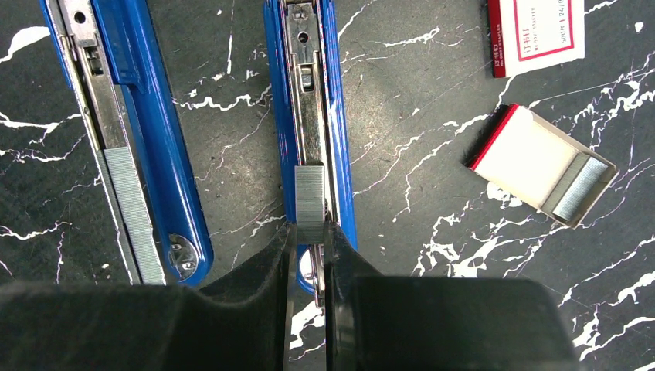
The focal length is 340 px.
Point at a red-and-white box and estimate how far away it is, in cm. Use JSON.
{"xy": [537, 26], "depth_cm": 15.3}
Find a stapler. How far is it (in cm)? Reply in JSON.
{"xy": [101, 28], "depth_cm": 12.5}
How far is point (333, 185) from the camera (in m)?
0.149
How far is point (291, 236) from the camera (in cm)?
12.6
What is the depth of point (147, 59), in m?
0.146
